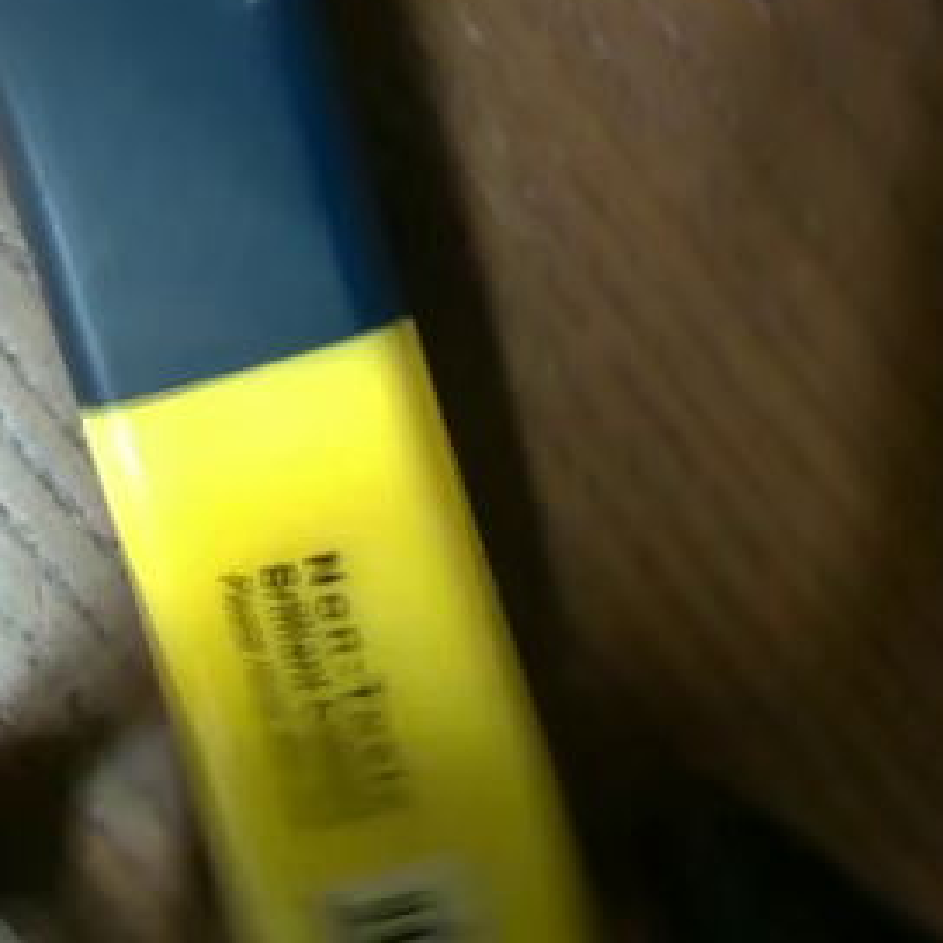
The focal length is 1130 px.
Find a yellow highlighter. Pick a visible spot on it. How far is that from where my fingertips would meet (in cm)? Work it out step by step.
Where the fingertips would meet: pixel (313, 869), depth ≈ 9.5 cm
Yellow highlighter: pixel (369, 760), depth ≈ 8.0 cm
Ahead = object depth − fingertip depth = 8.0 − 9.5 = -1.5 cm
Right of the fingertips ≈ 0.4 cm
Down from the fingertips ≈ -1.3 cm
Straight-line distance = √(ahead² + right² + down²) = √((-1.5)² + 0.4² + (-1.3)²) = 2.0 cm
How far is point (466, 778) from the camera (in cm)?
8.1
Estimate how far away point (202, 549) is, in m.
0.079
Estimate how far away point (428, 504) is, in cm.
7.8
